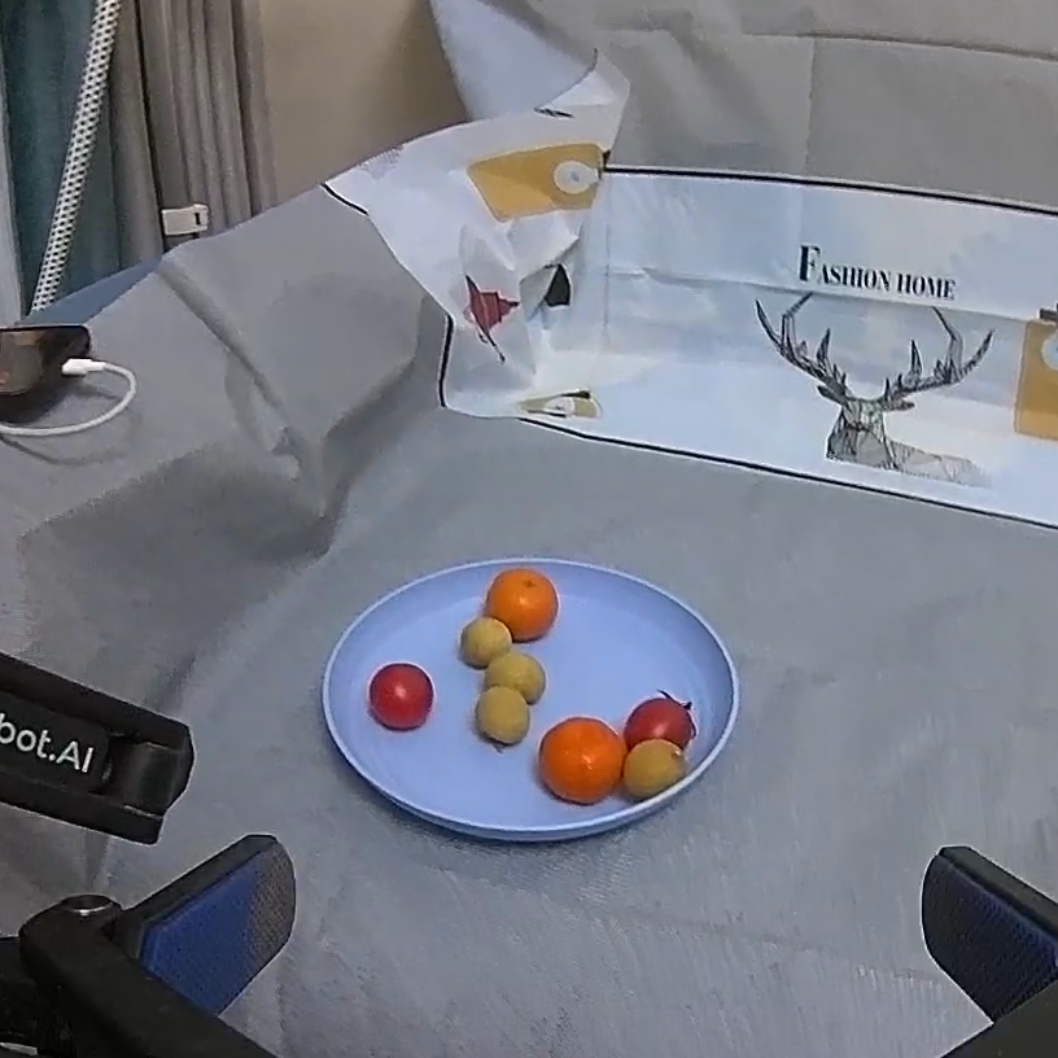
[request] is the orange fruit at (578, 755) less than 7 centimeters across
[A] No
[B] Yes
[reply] B
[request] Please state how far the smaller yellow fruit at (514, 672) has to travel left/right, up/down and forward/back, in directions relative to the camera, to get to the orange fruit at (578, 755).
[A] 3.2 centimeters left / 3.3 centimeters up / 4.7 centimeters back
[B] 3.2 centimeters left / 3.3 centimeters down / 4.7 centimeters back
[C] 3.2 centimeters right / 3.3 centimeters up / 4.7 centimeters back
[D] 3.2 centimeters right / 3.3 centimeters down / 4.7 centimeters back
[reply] D
